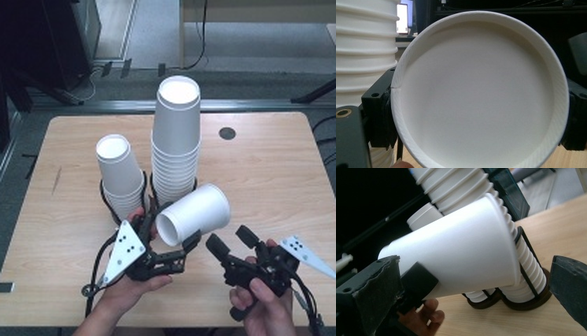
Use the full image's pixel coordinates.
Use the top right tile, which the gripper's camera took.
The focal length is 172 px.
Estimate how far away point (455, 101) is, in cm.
7.8
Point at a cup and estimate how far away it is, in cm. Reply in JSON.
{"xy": [481, 93], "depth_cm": 7.8}
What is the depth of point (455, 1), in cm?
148.3
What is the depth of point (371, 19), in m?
0.13
